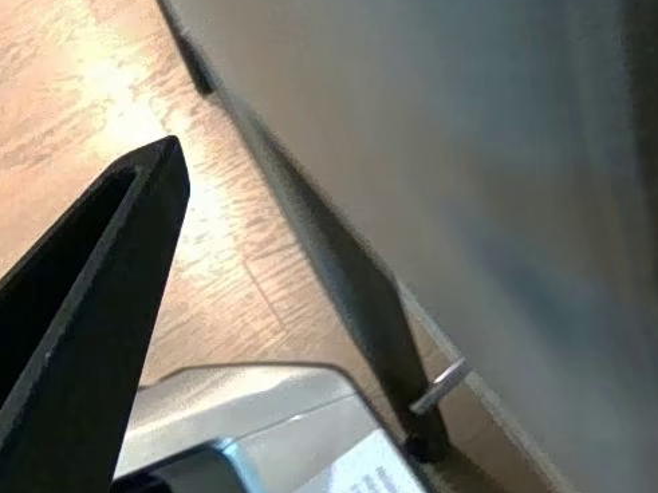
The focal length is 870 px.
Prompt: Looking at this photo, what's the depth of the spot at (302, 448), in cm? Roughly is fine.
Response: 61 cm

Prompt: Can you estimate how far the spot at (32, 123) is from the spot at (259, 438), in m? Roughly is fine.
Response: 0.91 m

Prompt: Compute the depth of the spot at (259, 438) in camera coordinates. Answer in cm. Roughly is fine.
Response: 63 cm

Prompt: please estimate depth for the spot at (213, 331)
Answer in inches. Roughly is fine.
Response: 40 in

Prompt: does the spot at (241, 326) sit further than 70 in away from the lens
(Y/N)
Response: N

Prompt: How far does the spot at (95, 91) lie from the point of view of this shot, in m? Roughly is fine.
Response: 1.37 m

